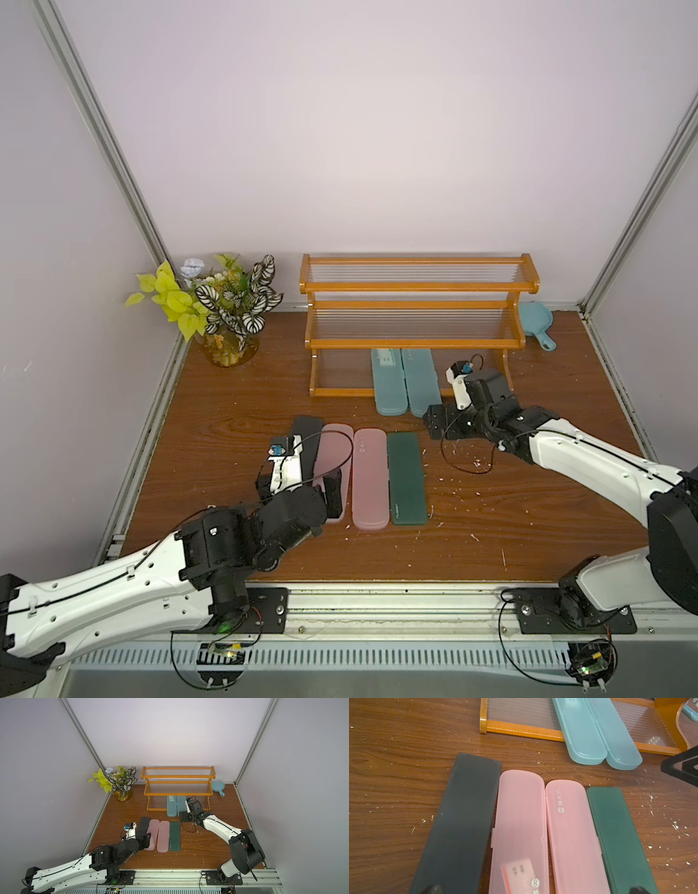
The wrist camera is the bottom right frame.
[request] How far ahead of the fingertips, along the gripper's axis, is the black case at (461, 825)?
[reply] Approx. 11.8 centimetres
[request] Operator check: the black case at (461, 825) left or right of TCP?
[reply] Left
